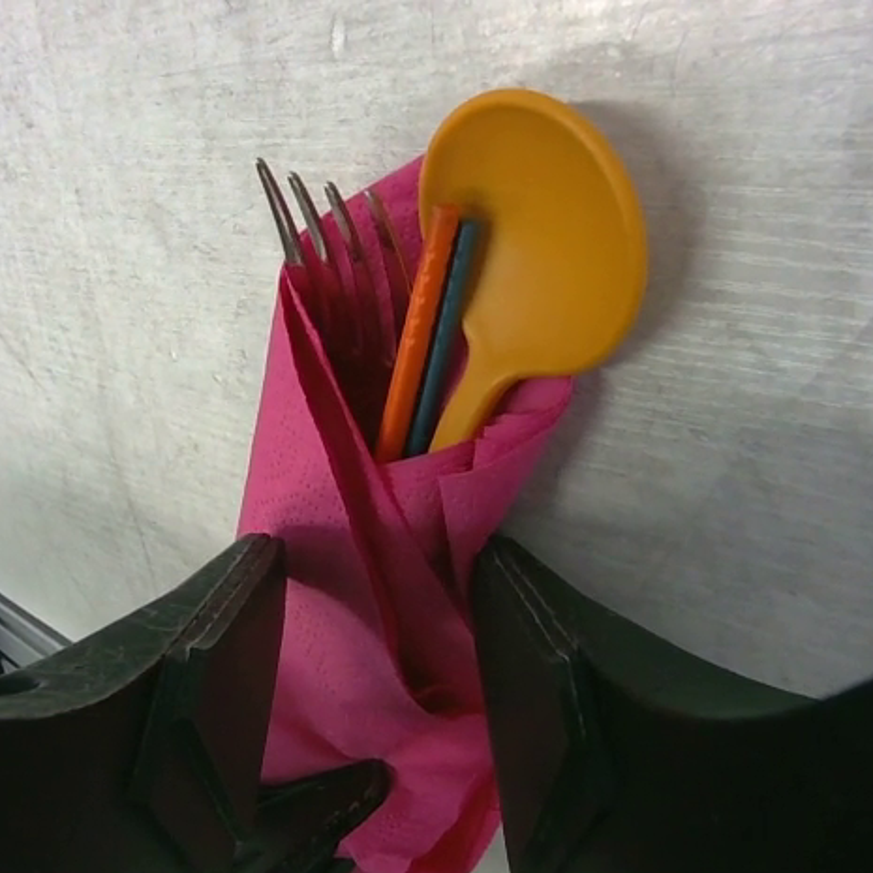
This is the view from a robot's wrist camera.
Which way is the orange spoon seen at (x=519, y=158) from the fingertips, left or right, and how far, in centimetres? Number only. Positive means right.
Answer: +2.3
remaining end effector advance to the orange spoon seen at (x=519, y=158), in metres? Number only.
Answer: 0.016
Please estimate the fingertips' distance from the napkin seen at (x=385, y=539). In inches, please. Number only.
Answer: 0.5
